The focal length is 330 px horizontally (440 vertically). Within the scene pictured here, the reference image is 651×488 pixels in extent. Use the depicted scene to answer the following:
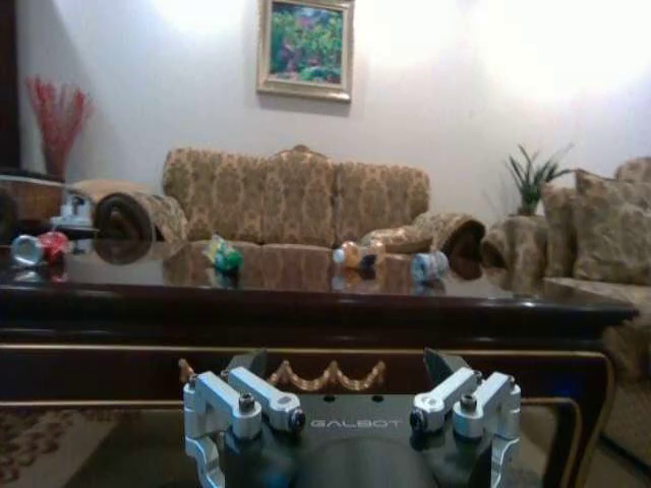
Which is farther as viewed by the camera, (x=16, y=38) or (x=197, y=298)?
(x=16, y=38)

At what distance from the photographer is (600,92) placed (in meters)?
2.927

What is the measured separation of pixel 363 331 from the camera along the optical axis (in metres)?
0.763

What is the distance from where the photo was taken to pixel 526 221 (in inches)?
71.43

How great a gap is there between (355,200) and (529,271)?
4.123ft

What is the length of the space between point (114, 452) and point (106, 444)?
0.215 ft

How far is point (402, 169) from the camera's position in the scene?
8.714ft

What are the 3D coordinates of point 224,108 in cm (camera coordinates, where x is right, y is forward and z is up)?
(-87.7, 274.0, 87.8)

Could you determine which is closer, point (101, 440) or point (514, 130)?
point (101, 440)

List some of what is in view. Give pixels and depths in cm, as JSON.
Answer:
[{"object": "can", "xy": [25, 250], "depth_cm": 73.8}]

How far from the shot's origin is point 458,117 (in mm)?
2978

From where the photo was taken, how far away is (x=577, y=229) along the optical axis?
161.9 centimetres

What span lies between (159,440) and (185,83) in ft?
7.308

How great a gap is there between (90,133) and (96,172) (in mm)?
233

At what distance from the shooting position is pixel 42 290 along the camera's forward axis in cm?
65.4

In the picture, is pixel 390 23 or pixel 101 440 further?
pixel 390 23

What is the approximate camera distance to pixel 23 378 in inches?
27.06

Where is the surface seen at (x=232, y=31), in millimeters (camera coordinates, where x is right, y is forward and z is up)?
(-802, 2709, 1347)
